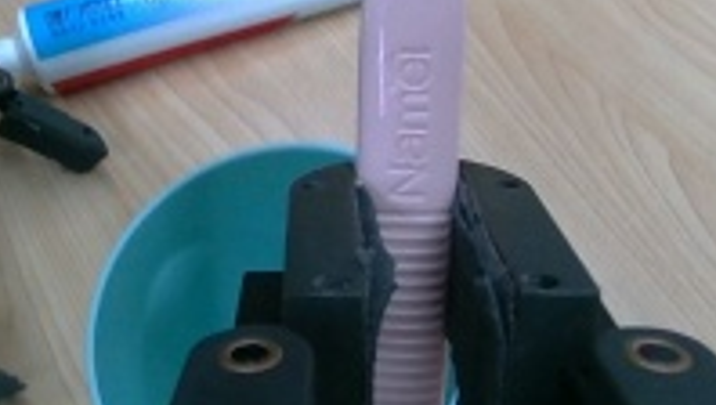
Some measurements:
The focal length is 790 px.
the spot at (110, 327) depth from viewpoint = 0.18 meters
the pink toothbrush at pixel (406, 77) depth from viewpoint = 0.09 meters
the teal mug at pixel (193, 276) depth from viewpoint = 0.21 meters
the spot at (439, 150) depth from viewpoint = 0.10 meters
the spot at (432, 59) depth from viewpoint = 0.09 meters
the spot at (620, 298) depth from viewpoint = 0.27 meters
